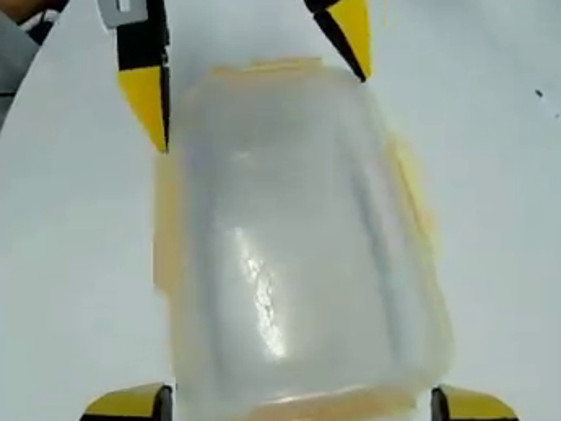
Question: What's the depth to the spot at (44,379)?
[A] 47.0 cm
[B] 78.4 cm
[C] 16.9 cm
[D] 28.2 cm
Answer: [C] 16.9 cm

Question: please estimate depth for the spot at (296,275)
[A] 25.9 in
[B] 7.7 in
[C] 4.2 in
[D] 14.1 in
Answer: [B] 7.7 in

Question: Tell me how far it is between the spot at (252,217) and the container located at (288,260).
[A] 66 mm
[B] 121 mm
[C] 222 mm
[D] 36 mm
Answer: [D] 36 mm

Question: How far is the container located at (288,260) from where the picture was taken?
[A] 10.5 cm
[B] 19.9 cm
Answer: [B] 19.9 cm

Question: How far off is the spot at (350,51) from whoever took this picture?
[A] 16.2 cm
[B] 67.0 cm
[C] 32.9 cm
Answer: [A] 16.2 cm

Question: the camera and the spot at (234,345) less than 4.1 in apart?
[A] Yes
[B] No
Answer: [B] No

